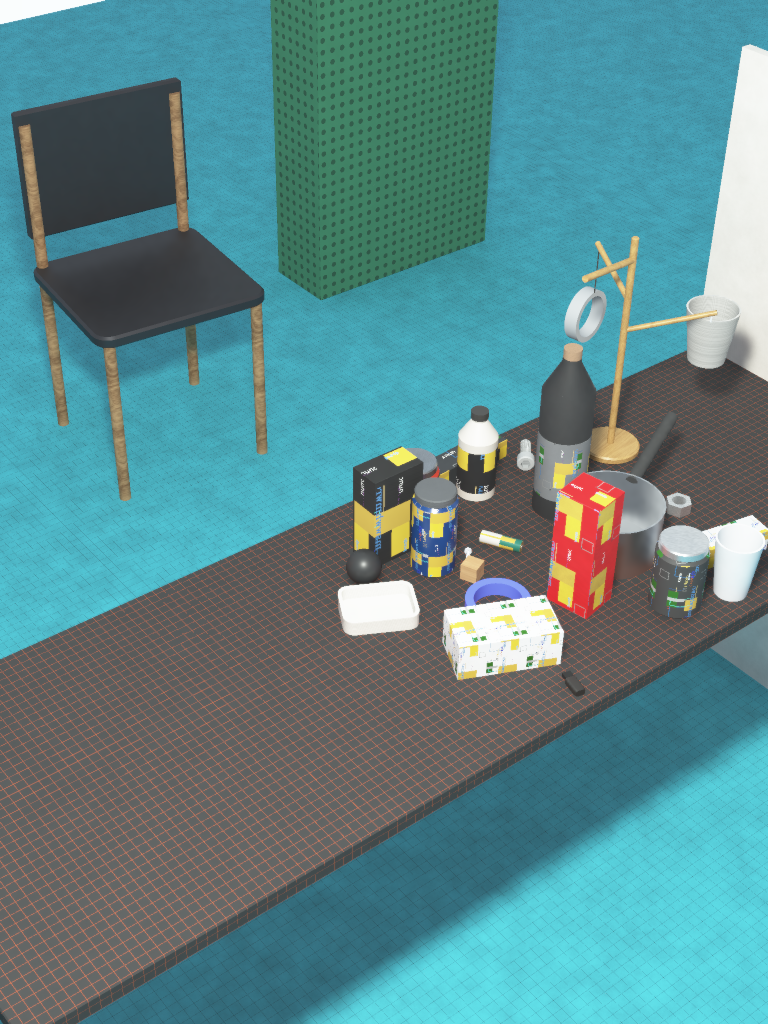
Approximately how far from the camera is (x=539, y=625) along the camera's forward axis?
7.542 ft

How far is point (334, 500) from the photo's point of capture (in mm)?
3807

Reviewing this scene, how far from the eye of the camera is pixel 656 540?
2.483 metres

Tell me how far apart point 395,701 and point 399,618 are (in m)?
0.156

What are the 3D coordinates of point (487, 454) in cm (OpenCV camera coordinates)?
(17.3, -9.6, 259.6)

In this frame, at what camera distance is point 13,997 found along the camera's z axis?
1851 mm

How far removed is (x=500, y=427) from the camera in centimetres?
407.1

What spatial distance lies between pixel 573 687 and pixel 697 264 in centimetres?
281.4

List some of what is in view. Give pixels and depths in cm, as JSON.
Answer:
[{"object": "block", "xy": [472, 569], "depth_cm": 246.1}, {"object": "jar", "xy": [679, 571], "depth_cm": 235.2}]

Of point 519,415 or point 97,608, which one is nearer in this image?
point 97,608

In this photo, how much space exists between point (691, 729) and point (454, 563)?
948 millimetres

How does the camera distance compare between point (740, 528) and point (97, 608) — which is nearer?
point (740, 528)

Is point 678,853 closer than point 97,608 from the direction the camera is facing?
Yes

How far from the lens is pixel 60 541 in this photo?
144.24 inches

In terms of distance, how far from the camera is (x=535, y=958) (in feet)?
8.993

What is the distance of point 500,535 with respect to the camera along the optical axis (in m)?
2.542

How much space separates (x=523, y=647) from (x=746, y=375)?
0.967 meters

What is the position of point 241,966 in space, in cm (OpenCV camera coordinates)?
(-24.9, 79.4, 271.9)
